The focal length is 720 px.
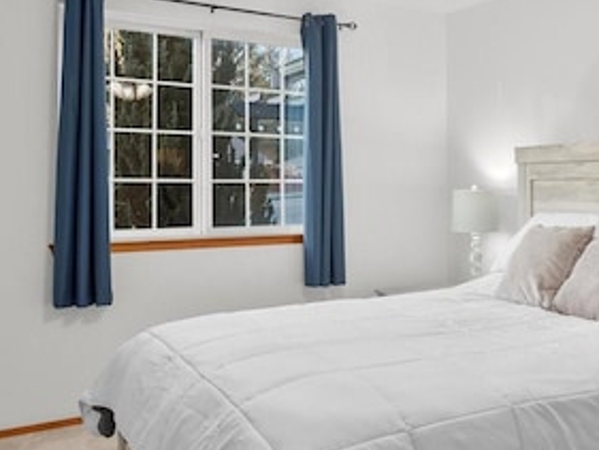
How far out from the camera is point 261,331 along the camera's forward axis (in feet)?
8.76

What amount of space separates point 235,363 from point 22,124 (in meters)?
2.23

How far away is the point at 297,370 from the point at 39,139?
2399 mm

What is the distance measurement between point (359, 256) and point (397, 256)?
0.97ft

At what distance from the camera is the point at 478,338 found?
98.5 inches

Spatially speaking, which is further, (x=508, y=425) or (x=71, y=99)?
(x=71, y=99)

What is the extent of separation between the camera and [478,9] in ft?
15.2

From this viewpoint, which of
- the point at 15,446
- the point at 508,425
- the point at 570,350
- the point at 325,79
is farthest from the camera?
the point at 325,79

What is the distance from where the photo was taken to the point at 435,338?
2515 mm

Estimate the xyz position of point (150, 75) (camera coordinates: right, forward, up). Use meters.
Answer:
(-0.82, 4.29, 0.85)

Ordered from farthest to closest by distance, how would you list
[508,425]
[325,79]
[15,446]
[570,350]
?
[325,79]
[15,446]
[570,350]
[508,425]

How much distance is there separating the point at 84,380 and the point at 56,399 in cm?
15

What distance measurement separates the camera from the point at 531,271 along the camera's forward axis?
10.1 ft

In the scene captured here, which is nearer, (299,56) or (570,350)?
(570,350)

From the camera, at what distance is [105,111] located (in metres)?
3.95

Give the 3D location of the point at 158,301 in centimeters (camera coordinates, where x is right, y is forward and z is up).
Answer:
(-75, 424, -42)

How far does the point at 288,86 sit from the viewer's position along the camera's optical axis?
4.60m

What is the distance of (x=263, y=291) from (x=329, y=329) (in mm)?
1811

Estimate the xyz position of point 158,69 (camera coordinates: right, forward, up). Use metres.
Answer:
(-0.78, 4.30, 0.89)

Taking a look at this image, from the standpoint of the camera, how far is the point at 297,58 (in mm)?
4572

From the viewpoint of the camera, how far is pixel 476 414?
1.85m

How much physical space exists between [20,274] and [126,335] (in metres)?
0.62

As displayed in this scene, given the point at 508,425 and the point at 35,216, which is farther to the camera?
the point at 35,216
